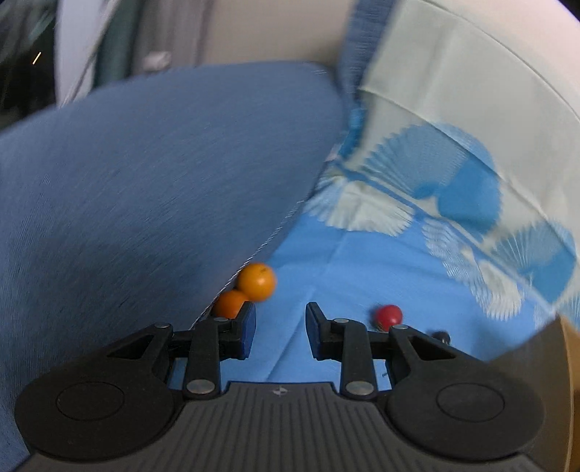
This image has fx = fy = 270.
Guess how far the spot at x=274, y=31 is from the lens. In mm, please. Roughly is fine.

around 555 mm

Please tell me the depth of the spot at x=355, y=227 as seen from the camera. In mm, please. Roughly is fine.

around 395 mm

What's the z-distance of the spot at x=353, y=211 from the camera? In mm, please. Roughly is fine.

around 424 mm

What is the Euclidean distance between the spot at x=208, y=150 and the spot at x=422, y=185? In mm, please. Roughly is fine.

around 394 mm

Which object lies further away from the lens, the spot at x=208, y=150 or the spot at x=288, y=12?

the spot at x=288, y=12

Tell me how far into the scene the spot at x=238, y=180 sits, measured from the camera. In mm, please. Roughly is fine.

around 171 mm

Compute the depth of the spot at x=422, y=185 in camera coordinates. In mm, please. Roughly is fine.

around 429 mm

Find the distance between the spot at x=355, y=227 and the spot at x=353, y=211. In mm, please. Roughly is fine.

around 39 mm

